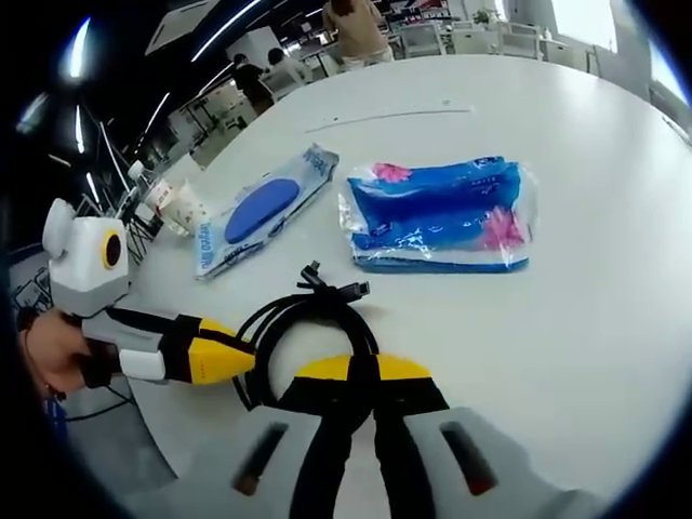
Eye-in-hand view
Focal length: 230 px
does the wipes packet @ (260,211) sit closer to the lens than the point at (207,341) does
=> no
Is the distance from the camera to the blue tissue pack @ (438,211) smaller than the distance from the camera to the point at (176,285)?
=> yes
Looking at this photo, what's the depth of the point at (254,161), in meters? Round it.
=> 0.40 m
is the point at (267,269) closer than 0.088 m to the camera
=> no
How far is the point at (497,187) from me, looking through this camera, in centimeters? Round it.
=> 13 cm
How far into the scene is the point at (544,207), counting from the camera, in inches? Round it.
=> 5 in
